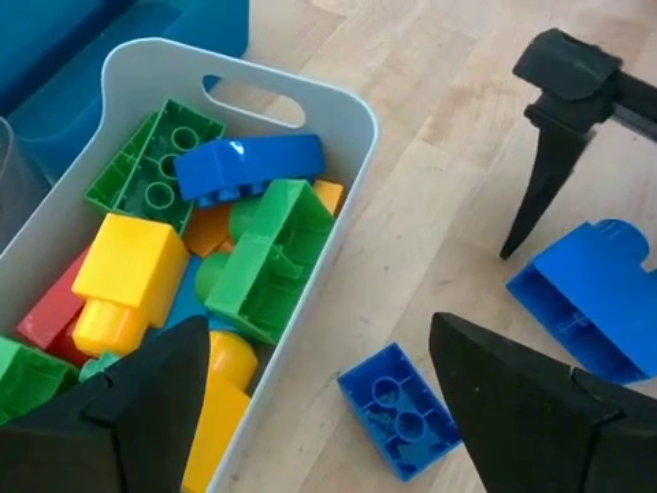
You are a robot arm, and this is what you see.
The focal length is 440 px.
If the photo were rotated 180 degrees, which side would the white bin seen at 156,69 end up on, left or right? -> Right
If you widened the canvas to add room next to the larger blue block seen at 622,314 on the side away from the green block seen at 11,377, which edge would you extend, left or right? -> Right
If a robot misplaced the green block seen at 11,377 onto the larger blue block seen at 622,314's location, which direction in the image fixes it, left or right? -> Left
